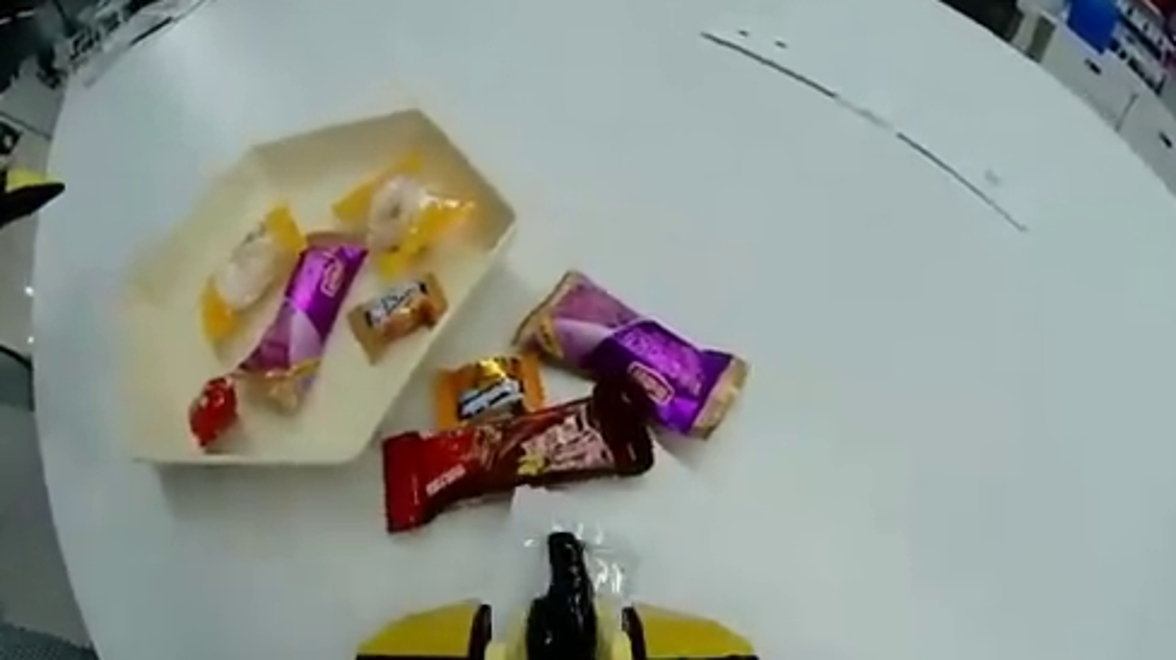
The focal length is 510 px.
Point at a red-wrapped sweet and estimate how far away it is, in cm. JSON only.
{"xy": [594, 437], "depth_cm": 17.6}
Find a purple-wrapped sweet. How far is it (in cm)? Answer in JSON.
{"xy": [581, 328], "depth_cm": 19.0}
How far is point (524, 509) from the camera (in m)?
0.17
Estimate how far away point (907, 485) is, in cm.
17.0
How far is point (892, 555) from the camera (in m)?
0.16
